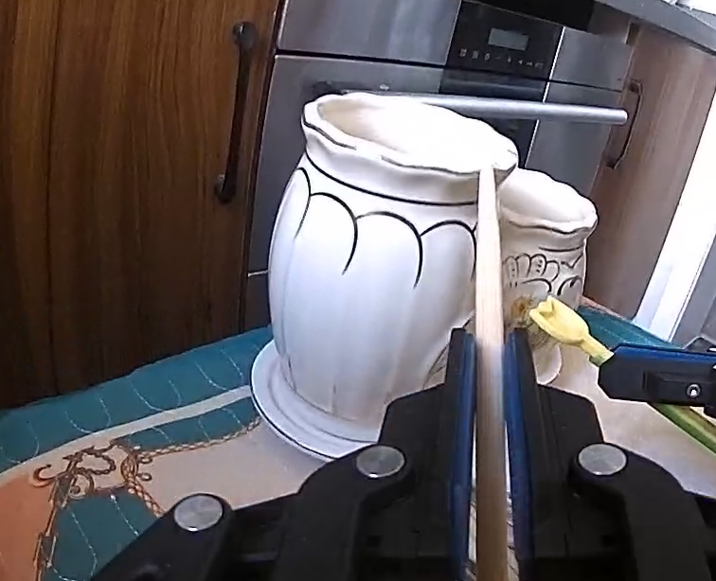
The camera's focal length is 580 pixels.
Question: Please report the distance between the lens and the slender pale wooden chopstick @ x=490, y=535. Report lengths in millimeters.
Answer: I'd say 106 millimeters.

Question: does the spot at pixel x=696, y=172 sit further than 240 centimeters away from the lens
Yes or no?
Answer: No.

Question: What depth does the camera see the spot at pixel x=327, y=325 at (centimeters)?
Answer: It's about 21.8 centimeters away.

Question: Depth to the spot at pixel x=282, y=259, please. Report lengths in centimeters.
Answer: Depth: 22.4 centimeters.

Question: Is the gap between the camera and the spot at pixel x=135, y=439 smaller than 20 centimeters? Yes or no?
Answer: No.

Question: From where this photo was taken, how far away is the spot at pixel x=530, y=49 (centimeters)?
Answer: I'd estimate 63.8 centimeters.

